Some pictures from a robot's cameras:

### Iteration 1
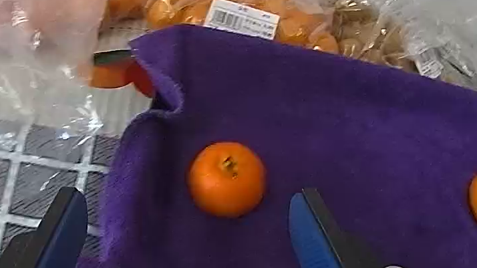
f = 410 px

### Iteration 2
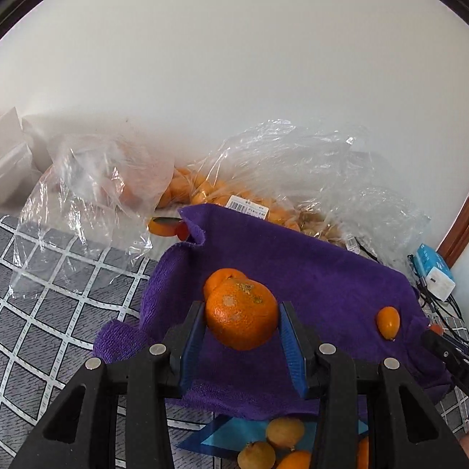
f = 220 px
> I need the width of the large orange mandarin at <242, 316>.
The large orange mandarin at <242, 316>: about 3.7 cm.
